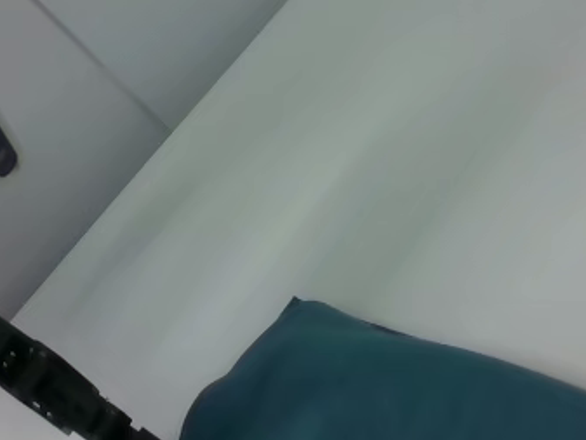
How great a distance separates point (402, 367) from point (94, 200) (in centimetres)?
54.5

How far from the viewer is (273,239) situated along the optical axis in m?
0.636

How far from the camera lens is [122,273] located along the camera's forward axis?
2.510 ft

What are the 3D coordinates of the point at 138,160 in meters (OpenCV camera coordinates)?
(-0.140, -0.053, 0.944)

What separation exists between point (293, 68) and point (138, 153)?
7.99 inches

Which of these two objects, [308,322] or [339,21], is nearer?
[308,322]

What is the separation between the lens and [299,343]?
0.491 m

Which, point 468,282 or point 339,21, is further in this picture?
point 339,21

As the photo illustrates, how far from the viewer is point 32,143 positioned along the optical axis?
89.1cm

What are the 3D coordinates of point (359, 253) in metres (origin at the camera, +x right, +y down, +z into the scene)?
(0.035, 0.017, 0.559)

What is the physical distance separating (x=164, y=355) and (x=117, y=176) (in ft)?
1.106

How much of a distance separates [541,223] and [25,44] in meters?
0.546

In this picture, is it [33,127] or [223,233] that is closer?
[223,233]

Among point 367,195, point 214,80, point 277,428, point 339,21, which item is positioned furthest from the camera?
point 214,80

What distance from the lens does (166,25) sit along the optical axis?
93.0cm

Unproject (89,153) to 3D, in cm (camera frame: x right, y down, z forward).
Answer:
(-18.0, -5.8, 92.0)

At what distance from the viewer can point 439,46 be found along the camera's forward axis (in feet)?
2.167

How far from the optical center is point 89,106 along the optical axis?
2.992 ft

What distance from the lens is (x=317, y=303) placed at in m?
0.533

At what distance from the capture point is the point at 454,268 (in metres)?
0.492

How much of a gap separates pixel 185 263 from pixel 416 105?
0.189 m

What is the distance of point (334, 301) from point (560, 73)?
163 mm

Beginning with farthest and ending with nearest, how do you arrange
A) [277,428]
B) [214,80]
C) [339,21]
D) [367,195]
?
[214,80], [339,21], [367,195], [277,428]
